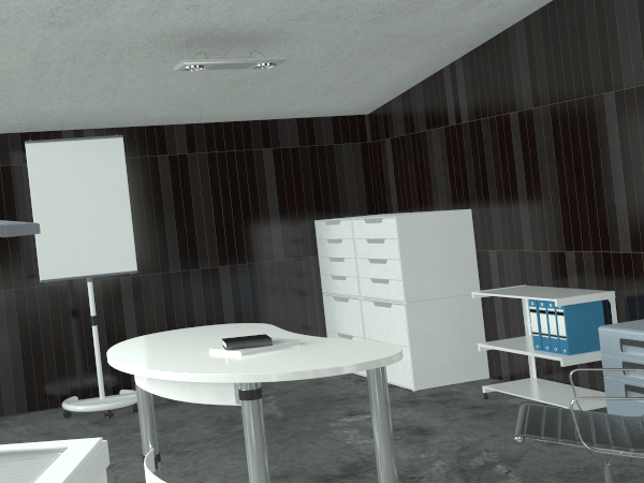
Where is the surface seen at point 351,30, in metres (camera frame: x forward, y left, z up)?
(5.57, -0.17, 1.23)

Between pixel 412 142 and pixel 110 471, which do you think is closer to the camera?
pixel 110 471

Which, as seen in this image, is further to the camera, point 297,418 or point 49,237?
point 49,237

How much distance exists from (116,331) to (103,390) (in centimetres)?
56

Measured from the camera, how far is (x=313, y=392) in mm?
6637

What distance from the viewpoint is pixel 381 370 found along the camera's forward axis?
140 inches

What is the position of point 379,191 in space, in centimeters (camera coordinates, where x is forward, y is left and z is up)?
(774, -46, 40)

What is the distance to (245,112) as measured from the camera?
706 cm

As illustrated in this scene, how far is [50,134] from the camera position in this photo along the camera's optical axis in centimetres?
669

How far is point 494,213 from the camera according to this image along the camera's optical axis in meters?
6.37

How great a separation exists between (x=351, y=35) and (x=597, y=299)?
2.06 metres

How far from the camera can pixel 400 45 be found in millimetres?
6027

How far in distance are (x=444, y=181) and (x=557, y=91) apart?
136 cm

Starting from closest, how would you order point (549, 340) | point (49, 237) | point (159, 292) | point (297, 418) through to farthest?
point (549, 340), point (297, 418), point (49, 237), point (159, 292)

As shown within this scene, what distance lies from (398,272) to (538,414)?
106 inches

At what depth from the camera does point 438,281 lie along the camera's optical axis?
6.48 metres

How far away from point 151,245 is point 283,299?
3.75ft

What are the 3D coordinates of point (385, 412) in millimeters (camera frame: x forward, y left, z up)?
(3560, -232, -630)

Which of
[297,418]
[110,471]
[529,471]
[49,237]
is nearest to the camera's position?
[529,471]

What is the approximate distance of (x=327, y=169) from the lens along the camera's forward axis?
7607mm

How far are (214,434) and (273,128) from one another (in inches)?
107

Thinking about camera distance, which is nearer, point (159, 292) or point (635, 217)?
point (635, 217)

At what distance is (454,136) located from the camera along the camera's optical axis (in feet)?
21.9
